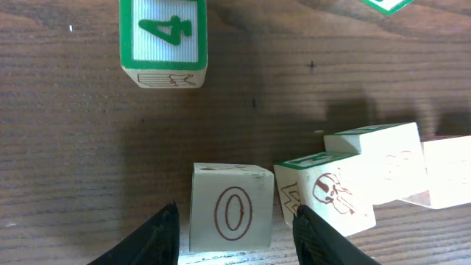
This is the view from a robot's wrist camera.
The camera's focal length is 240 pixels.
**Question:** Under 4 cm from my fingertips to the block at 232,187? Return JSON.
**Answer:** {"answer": true}

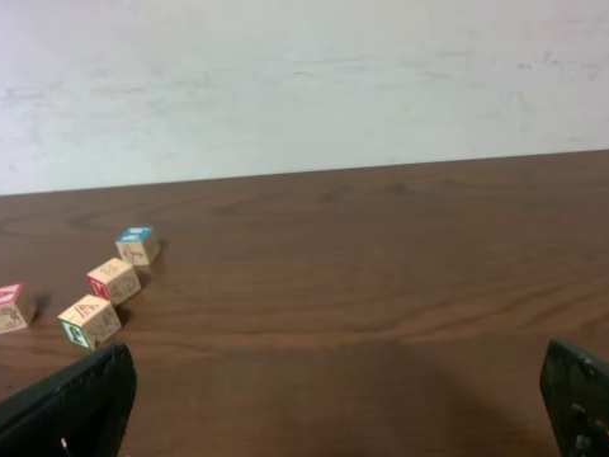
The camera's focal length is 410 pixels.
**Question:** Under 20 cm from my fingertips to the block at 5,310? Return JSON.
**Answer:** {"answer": false}

